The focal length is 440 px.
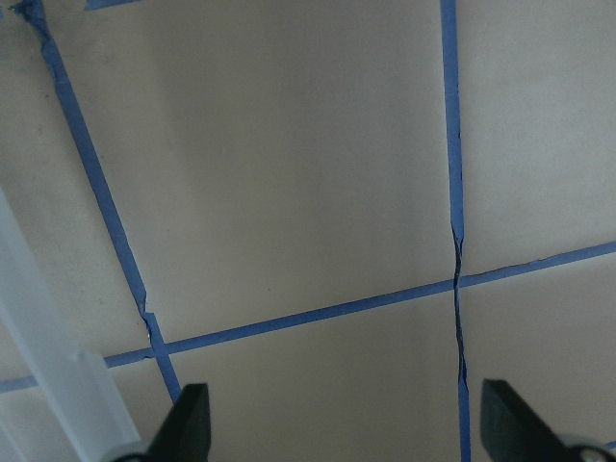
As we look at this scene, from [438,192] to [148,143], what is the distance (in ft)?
0.666

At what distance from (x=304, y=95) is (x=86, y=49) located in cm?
13.2

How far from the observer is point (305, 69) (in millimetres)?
281

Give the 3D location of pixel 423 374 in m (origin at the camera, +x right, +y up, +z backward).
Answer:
(0.095, -0.128, -0.389)

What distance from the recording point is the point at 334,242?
1.081 feet

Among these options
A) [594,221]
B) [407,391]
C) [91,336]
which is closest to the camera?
[91,336]

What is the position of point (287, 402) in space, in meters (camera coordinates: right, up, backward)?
(-0.023, -0.149, -0.380)

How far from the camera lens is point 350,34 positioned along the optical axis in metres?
0.277

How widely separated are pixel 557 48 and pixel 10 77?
1.136ft

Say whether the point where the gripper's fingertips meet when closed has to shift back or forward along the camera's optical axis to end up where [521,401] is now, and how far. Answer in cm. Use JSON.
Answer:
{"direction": "back", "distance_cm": 3.2}

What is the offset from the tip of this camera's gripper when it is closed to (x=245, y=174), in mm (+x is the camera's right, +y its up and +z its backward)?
(-57, 96, -142)

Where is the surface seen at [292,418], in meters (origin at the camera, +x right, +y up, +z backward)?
(-0.019, -0.166, -0.387)

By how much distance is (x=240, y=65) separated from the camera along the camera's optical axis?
275mm

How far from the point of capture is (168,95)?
0.276m

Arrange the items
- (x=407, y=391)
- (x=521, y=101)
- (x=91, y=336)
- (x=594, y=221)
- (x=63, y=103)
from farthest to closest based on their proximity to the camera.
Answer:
(x=407, y=391) > (x=594, y=221) > (x=91, y=336) > (x=521, y=101) > (x=63, y=103)

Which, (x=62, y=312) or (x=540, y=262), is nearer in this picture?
(x=62, y=312)

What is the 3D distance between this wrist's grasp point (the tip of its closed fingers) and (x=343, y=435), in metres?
0.275

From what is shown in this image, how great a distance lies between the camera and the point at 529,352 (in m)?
0.397

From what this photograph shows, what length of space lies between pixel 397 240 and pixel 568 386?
0.790 feet

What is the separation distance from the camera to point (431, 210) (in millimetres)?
331

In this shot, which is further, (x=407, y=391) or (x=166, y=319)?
(x=407, y=391)

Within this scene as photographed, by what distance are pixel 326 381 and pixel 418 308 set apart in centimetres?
9.9

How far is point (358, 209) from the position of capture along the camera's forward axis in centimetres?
32.2

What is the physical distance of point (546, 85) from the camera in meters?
0.306

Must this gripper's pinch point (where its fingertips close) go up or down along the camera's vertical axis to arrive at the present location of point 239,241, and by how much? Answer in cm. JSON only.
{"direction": "up", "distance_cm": 5.1}

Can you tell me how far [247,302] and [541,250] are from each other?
237 millimetres

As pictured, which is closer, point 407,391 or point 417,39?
point 417,39
